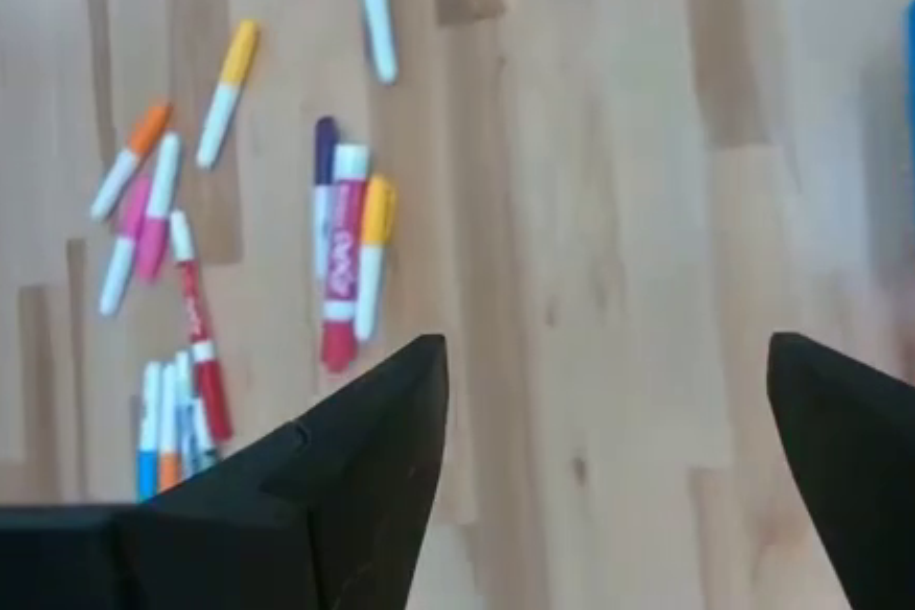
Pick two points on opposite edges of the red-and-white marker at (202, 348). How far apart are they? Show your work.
Real size ≈ 13.7 cm
Edge pixels: (177, 209), (220, 441)
Size in the image = √((220 − 177)² + (441 − 209)²) = 236 px
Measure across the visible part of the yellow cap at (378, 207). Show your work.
Real size ≈ 3.5 cm
Edge pixels: (374, 242), (383, 176)
Size in the image = √((383 − 374)² + (242 − 176)²) = 67 px
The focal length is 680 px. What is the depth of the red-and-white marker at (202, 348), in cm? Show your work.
Distance = focal length × real size ÷ size in the image = 680 × 13.7 ÷ 236 = 39.5 cm
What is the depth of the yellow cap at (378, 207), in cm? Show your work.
Distance = focal length × real size ÷ size in the image = 680 × 3.5 ÷ 67 = 35.5 cm
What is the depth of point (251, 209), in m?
0.391
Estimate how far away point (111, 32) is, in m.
0.422
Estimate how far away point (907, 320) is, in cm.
29.8
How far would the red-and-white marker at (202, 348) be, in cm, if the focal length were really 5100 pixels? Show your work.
Distance = focal length × real size ÷ size in the image = 5100 × 13.7 ÷ 236 = 296.1 cm
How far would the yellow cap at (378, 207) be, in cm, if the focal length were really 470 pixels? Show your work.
Distance = focal length × real size ÷ size in the image = 470 × 3.5 ÷ 67 = 24.6 cm
